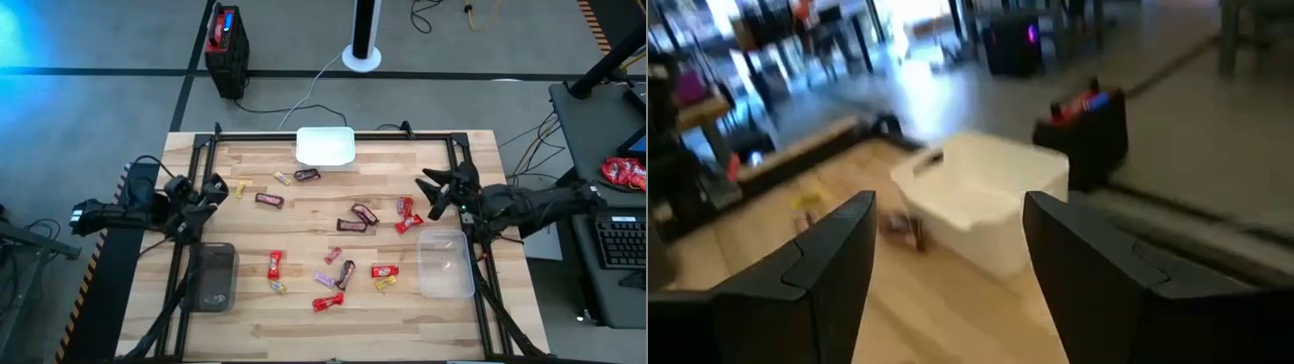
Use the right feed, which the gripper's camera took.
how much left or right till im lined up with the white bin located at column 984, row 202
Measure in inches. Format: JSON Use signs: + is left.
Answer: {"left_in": -2.8}
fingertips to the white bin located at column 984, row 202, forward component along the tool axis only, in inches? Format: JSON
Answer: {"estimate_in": 14.8}
